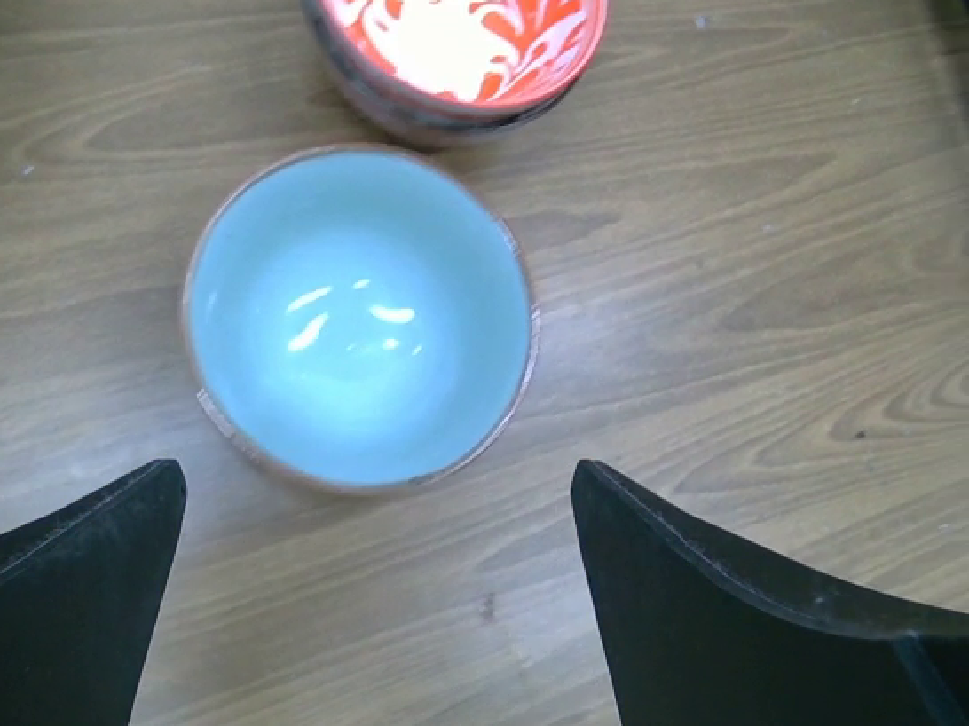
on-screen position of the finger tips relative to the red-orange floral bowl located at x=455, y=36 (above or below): below
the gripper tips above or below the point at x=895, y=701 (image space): above
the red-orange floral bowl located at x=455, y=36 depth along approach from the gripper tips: 23 cm
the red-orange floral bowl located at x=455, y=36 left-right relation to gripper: right
